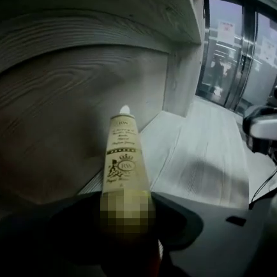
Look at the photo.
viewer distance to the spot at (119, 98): 0.20 m.
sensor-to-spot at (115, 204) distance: 0.07 m.
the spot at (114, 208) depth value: 0.07 m.
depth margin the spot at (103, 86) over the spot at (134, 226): 0.09 m.
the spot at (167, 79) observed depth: 0.40 m.
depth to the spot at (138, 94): 0.26 m.
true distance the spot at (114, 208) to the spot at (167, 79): 0.50 m.
